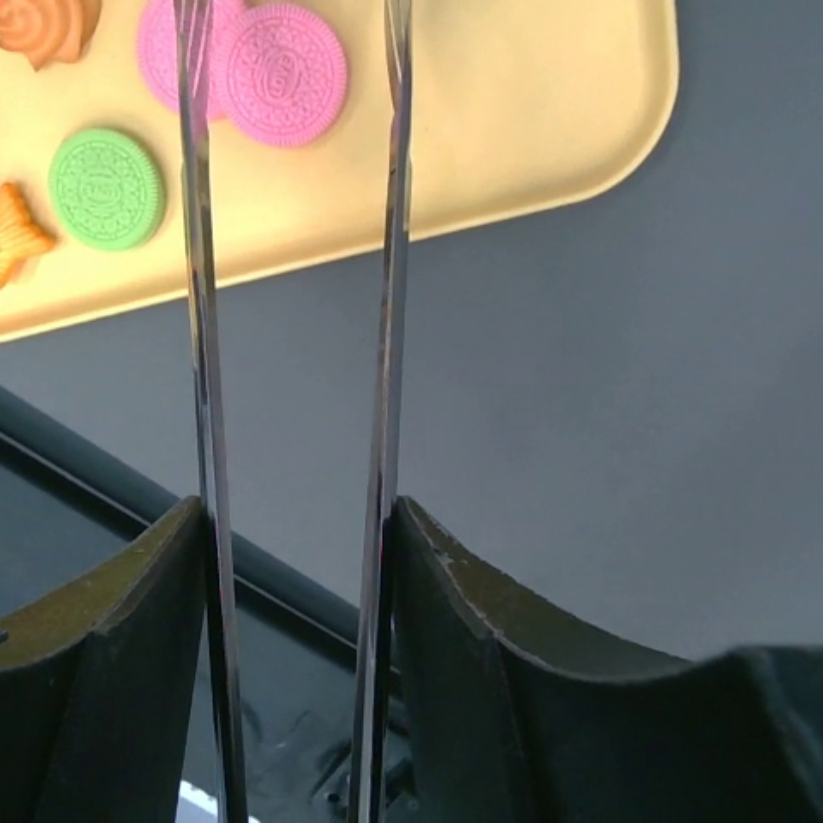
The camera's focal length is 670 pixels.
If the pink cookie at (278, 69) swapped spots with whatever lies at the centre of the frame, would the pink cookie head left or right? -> Right.
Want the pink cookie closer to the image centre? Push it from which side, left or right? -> Left.
